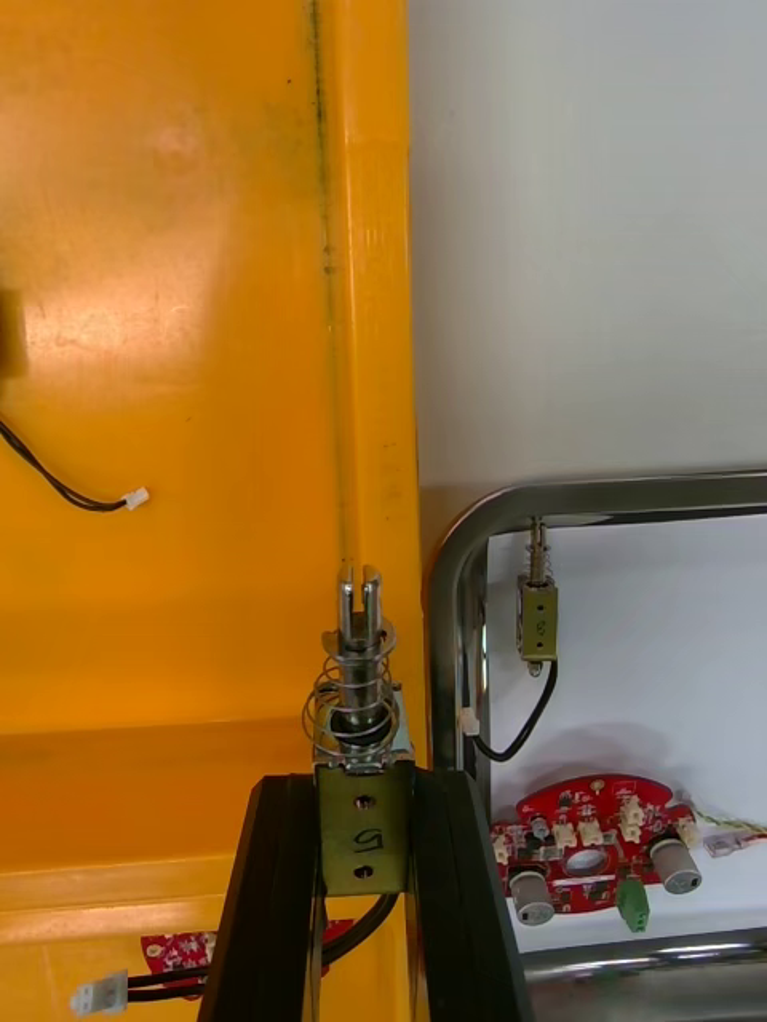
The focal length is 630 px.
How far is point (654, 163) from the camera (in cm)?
21.5
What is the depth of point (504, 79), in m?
0.21
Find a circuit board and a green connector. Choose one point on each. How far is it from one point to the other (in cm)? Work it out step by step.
Circuit board: at (582, 842), depth ≈ 26.7 cm
Green connector: at (631, 899), depth ≈ 27.7 cm
Offset across the image ≈ 4.0 cm
Depth offset = 27.7 - 26.7 = 1.0 cm
Total distance = √(offset across the image² + depth offset²) = √(4.0² + 1.0²) = 4.1 cm
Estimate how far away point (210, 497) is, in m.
0.23
